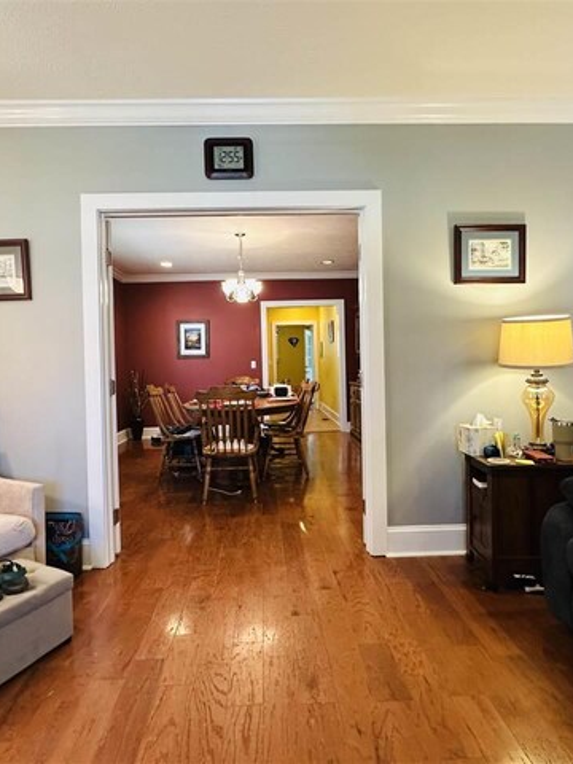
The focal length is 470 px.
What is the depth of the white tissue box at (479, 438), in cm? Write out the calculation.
Edges: (456, 431), (497, 431)
True span ≈ 22.1 cm
Apparent span = 497 - 456 = 41 px
Distance = focal length · true span / apparent span = 470 · 22.1 / 41 = 253.3 cm
